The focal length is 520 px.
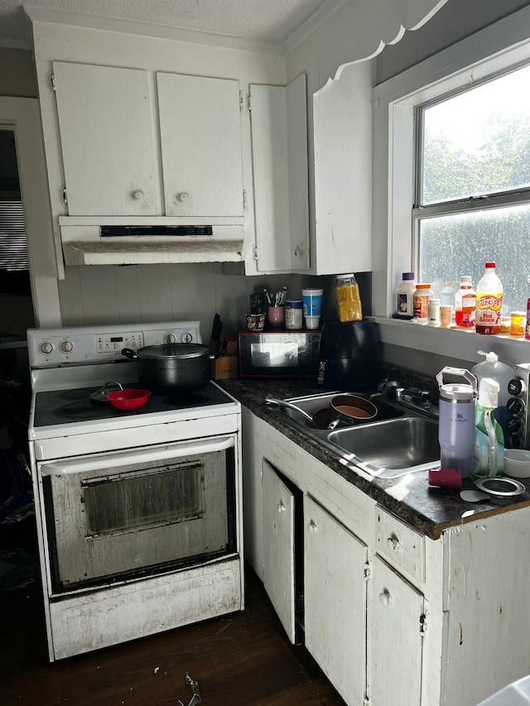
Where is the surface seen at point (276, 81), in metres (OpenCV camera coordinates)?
(0.05, -1.15, 2.18)

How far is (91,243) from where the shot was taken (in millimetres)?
1995

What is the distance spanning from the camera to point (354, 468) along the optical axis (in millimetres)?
1379

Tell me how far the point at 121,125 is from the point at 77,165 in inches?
9.1

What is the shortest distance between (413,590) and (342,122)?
5.68ft

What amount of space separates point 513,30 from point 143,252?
4.66 ft

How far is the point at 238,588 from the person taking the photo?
6.68 ft

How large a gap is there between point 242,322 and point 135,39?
1293mm

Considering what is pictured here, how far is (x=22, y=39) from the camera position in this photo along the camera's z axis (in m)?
2.07

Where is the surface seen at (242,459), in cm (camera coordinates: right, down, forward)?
(-9, 44, 213)

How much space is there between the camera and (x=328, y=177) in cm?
211

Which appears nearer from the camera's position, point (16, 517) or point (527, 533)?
point (527, 533)

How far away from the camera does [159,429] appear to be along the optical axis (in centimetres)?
183

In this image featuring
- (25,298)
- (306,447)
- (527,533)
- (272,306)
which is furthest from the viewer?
(25,298)

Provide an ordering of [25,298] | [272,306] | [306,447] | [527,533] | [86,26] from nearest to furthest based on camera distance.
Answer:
[527,533] < [306,447] < [86,26] < [272,306] < [25,298]

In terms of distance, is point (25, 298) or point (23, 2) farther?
point (25, 298)

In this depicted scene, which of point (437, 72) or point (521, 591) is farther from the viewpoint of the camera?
point (437, 72)

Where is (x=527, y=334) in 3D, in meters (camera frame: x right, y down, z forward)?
(0.77, -0.05, 1.51)

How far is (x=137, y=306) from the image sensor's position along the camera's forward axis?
2459 mm

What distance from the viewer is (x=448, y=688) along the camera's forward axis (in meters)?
1.14

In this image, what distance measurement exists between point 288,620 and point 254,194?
1.67 metres

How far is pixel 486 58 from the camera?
154 cm

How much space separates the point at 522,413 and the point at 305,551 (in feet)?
2.59
